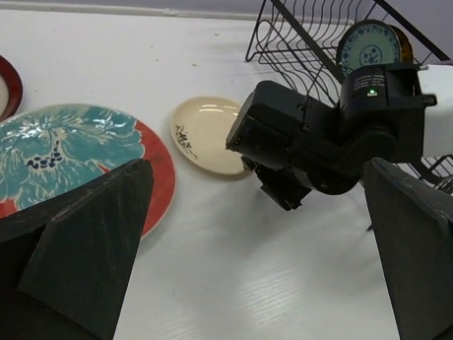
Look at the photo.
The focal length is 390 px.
[INFO] jaw tip to the cream plate at [201, 125] distance: 44.1 cm
[INFO] the red-and-teal floral plate at [45, 151] forward offset from fingertips along the gripper's axis: 17.3 cm
